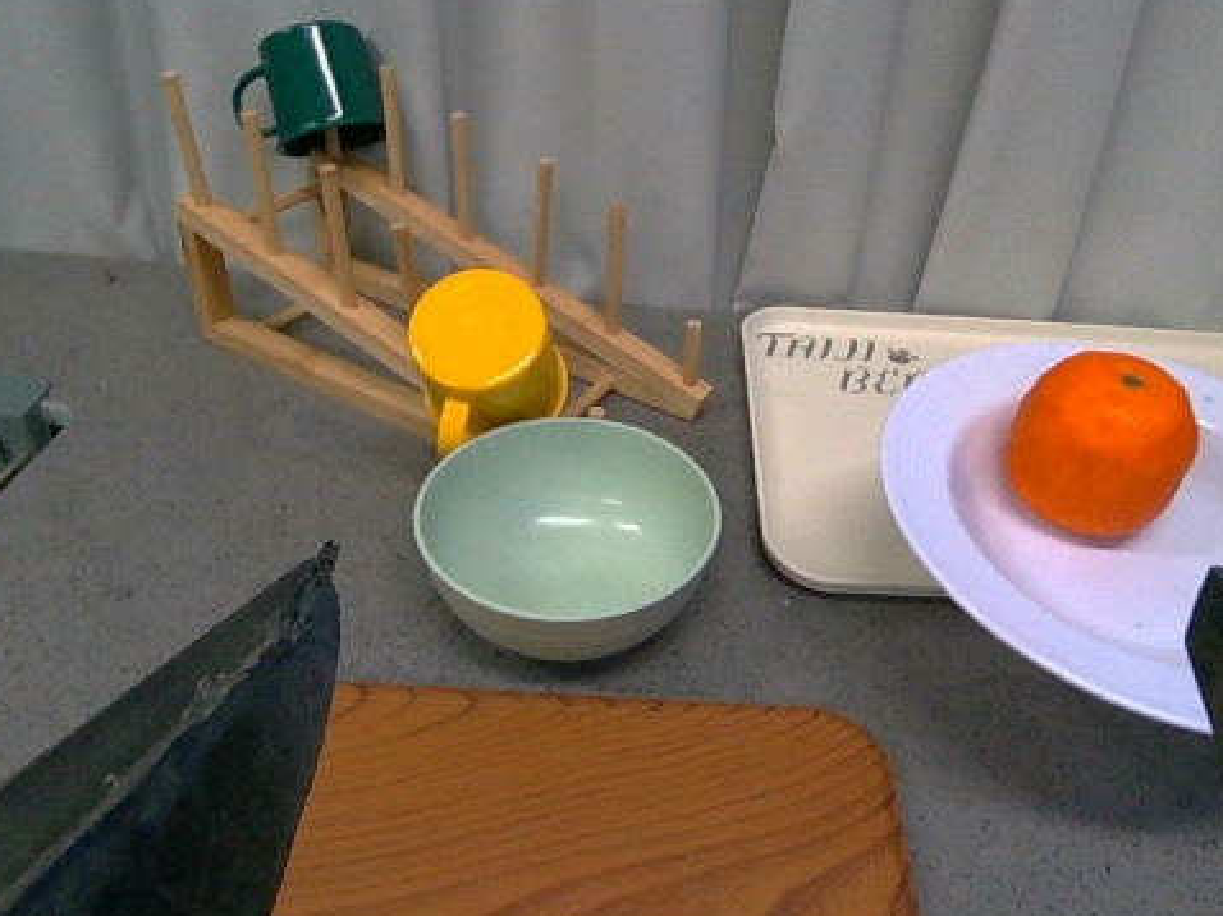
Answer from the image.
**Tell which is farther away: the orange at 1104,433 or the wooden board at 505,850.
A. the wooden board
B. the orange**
B

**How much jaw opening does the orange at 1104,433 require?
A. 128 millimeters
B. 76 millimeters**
B

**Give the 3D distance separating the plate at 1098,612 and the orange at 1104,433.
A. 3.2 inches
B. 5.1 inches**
A

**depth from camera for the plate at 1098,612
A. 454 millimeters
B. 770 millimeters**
A

